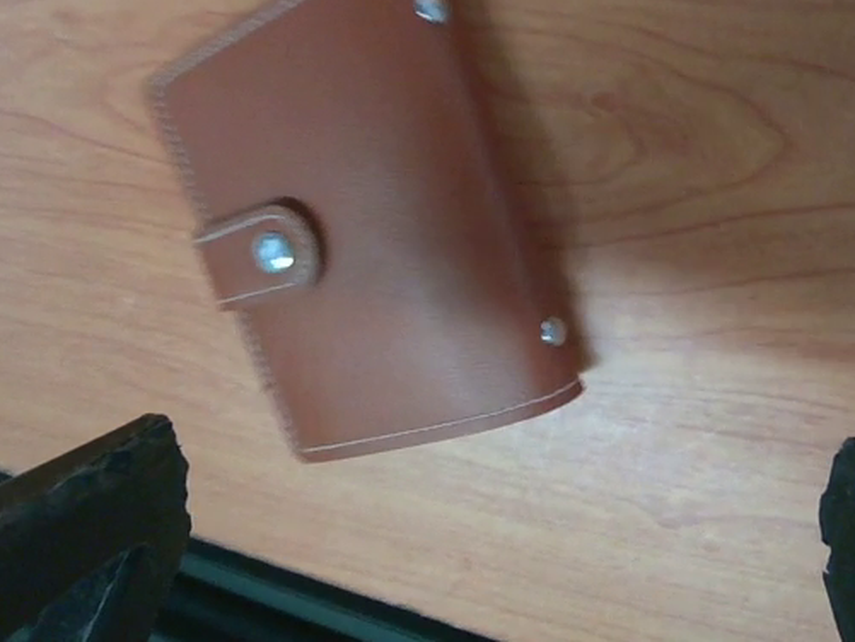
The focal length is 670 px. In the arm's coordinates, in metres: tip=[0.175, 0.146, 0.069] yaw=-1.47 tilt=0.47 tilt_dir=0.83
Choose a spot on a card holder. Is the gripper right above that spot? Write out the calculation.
Card holder: pixel (374, 198)
Going straight down, the gripper lands at: (598, 336)
Offset right in the image: about -0.044 m
Offset up in the image: about 0.033 m
Image right, in the arm's axes = (cos(yaw), sin(yaw)) = (cos(-1.47), sin(-1.47)) = (0.101, -0.995)
Image up, in the arm's axes = (-sin(yaw), cos(yaw)) = (0.995, 0.101)
Move = offset right * image right + offset up * image up = -0.044 * (0.101, -0.995) + 0.033 * (0.995, 0.101) = (0.028, 0.047) m
New position = tip + move = (0.175, 0.146) + (0.028, 0.047) = (0.203, 0.193) m
Distance to move = sqrt(0.028^2 + 0.047^2) = 0.055 m
Lined up (within 0.02 m)? 0.055 >= 0.02, so no
